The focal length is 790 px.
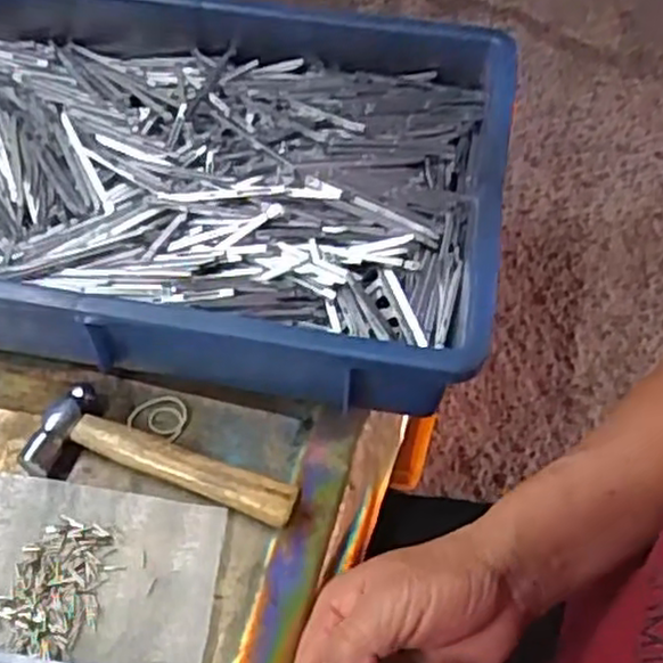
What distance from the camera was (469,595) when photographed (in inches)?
12.12

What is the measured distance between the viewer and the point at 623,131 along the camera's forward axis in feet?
4.525

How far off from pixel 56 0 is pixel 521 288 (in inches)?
30.67

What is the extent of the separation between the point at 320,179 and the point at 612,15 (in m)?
1.206

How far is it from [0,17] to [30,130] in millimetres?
104

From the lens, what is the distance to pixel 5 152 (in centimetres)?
56.9

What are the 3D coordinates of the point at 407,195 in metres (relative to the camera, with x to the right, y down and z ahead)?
(0.046, -0.080, 0.519)

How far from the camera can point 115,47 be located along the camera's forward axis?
0.616m

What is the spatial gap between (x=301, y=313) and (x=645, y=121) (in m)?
1.102

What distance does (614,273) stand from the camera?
3.960 feet

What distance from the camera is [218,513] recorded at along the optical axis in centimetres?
42.8

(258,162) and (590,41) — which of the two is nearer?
(258,162)

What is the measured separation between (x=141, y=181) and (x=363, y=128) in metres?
0.148

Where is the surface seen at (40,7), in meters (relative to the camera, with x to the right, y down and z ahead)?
(-0.210, -0.225, 0.606)

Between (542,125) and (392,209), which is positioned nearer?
(392,209)

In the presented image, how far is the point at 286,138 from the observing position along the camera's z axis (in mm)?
545

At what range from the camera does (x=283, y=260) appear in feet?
1.592

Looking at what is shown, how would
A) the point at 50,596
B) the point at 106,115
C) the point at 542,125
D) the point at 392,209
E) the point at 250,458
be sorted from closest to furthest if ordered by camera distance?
the point at 50,596
the point at 250,458
the point at 392,209
the point at 106,115
the point at 542,125

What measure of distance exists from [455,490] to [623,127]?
2.317ft

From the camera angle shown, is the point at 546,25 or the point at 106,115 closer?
the point at 106,115

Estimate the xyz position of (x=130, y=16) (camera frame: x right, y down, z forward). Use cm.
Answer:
(-14.3, -21.6, 60.0)

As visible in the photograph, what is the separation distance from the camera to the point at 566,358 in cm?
113.4

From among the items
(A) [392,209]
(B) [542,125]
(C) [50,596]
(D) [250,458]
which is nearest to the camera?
(C) [50,596]
